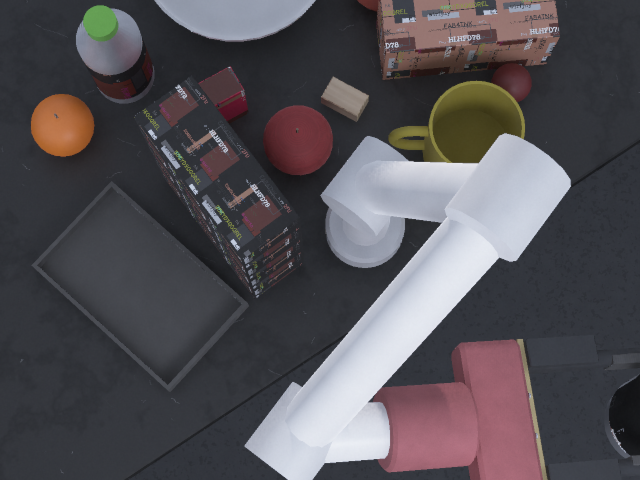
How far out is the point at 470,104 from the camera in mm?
1385

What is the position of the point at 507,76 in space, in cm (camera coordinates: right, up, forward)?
(18.5, 16.1, 137.1)

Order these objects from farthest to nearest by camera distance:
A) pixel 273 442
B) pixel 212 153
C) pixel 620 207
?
pixel 620 207, pixel 212 153, pixel 273 442

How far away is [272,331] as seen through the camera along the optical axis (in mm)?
1364

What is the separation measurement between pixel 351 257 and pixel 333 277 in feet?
0.13

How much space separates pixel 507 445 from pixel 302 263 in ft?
1.08

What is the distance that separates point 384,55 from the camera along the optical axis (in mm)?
1350

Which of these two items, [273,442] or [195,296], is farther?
[195,296]

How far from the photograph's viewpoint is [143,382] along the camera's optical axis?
1.35 metres

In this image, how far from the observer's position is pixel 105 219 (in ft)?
4.54

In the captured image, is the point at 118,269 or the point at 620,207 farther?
the point at 620,207

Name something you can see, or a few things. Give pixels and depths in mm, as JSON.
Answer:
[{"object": "box", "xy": [463, 35], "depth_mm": 1329}, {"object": "mug", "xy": [464, 124], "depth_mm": 1398}]

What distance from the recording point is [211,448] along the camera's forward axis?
80.03 inches

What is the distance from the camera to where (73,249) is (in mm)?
1377

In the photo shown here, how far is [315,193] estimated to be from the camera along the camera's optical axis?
1.39 meters

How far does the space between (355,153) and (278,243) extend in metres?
0.10

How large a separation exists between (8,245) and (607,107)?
2.021 feet

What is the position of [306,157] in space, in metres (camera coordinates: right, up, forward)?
(-0.013, 0.079, 1.340)
